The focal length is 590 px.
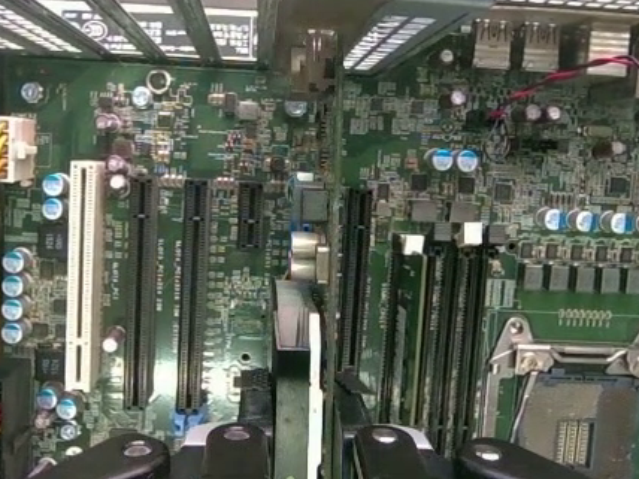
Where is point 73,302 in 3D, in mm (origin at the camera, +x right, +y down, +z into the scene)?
(-92, 23, 214)

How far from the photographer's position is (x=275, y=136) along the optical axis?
22.4cm

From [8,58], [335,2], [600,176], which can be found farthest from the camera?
[600,176]

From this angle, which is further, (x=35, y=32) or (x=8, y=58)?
(x=8, y=58)

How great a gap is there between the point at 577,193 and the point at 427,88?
0.073 metres

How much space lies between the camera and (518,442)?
248mm

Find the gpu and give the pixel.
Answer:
(306, 348)

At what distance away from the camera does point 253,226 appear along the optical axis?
0.225 metres

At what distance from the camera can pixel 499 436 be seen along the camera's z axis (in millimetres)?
248

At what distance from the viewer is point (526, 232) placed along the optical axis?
9.39 inches

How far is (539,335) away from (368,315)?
0.070 meters

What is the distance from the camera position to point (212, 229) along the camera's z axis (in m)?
0.225

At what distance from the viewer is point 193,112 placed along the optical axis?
21.9cm

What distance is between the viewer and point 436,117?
0.751ft

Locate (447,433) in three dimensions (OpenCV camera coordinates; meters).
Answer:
(0.051, 0.078, 0.245)

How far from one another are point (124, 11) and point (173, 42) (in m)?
0.049

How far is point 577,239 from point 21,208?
21.7 centimetres

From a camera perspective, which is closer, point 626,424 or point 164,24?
point 164,24
